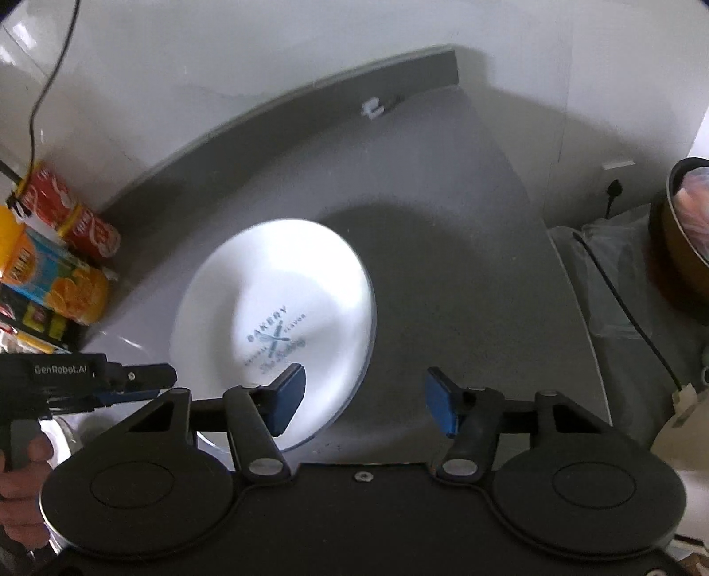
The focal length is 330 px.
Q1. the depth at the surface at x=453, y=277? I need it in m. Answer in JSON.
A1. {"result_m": 0.226}

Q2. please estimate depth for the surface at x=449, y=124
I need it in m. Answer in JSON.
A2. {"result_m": 0.288}

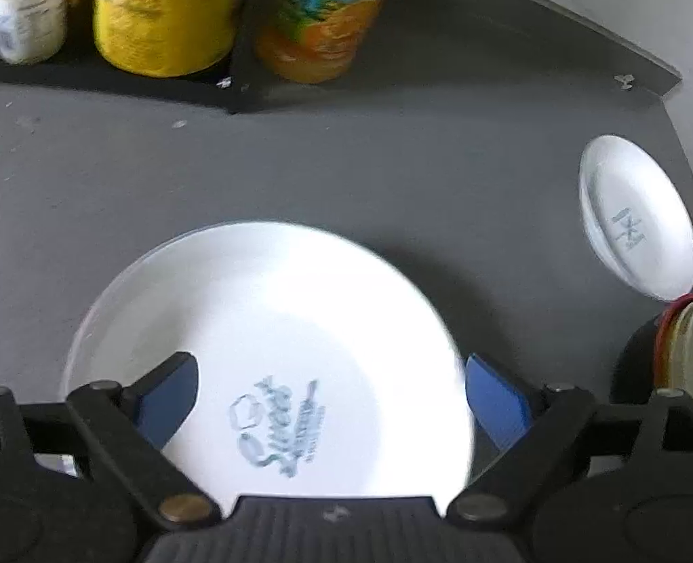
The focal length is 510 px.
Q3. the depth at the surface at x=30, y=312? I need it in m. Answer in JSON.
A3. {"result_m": 0.244}

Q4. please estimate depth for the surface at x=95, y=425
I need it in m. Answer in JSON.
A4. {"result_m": 0.079}

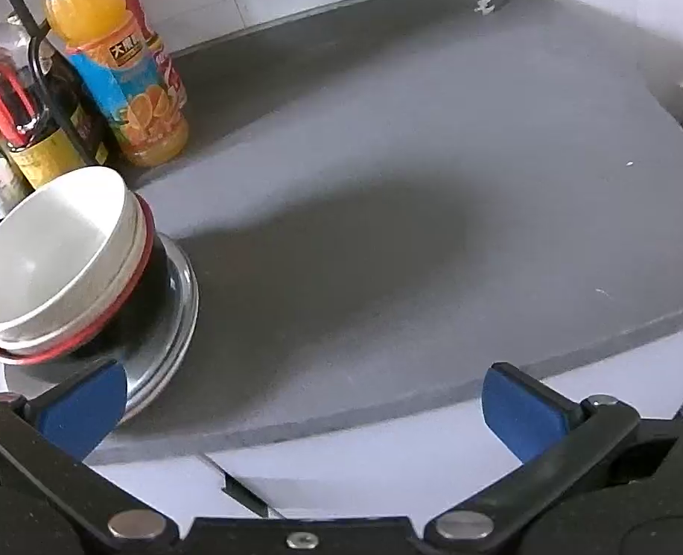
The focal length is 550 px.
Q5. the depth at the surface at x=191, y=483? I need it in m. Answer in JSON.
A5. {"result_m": 0.480}

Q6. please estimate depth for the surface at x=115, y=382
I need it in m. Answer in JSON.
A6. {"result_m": 0.119}

